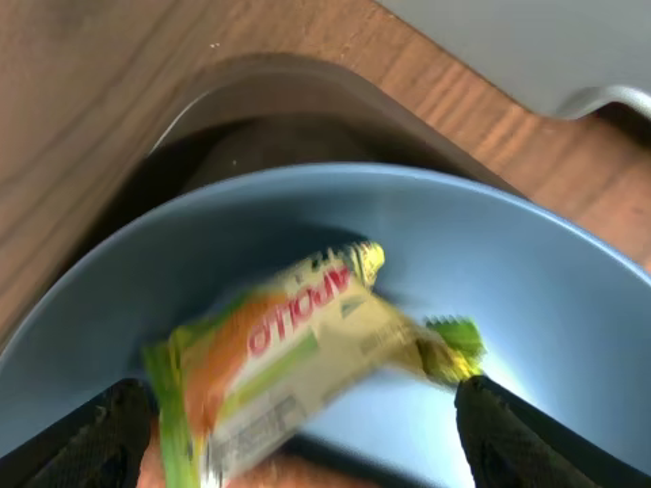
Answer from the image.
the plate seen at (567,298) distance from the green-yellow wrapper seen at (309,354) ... 71 mm
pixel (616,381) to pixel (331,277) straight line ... 82 mm
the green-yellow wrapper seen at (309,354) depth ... 100 mm
